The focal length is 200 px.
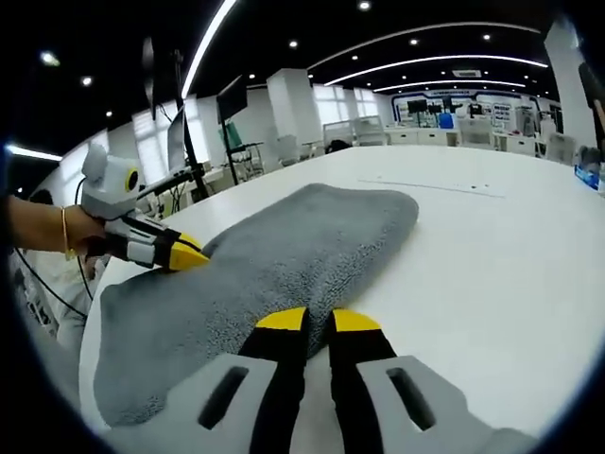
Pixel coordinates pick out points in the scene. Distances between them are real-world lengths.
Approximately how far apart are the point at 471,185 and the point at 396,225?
0.246 meters

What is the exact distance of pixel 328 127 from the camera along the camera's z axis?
9.247 feet

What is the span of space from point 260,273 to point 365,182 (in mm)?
311

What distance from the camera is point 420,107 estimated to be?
172.32 inches

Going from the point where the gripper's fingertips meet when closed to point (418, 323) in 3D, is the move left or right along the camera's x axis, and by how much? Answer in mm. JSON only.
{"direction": "right", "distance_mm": 55}

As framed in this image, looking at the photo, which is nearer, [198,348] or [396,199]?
[198,348]

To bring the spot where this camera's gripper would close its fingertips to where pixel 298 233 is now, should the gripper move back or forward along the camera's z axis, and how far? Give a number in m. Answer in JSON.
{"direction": "forward", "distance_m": 0.065}

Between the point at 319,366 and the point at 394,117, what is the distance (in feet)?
24.470

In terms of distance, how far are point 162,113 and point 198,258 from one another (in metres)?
5.105

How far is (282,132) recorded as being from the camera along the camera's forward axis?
4270mm

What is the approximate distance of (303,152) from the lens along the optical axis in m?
3.689

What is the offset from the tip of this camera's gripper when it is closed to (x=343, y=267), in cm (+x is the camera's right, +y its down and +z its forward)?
(1.0, -2.3, 0.8)

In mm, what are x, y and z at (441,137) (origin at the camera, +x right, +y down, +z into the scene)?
(1575, -1009, 1927)

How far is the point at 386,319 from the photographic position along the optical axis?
0.113 metres

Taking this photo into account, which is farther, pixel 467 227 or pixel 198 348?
pixel 467 227

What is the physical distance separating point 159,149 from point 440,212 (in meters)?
4.988

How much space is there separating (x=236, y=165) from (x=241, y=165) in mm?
61

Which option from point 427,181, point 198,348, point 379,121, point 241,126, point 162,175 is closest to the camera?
point 198,348

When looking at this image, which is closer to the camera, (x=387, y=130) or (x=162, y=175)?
(x=387, y=130)

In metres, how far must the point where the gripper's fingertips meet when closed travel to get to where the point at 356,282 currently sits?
0.023

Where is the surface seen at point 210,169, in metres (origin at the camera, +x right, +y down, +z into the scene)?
(-1.529, -0.753, 2.650)

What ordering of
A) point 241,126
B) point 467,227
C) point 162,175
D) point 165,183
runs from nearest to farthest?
point 467,227, point 165,183, point 162,175, point 241,126

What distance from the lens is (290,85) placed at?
372.6 centimetres

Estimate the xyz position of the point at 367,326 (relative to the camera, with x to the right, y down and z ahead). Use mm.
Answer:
(26, 51, 84)

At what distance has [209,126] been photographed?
13.202 feet

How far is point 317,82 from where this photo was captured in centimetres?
504.1

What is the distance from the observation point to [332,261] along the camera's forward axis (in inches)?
5.62
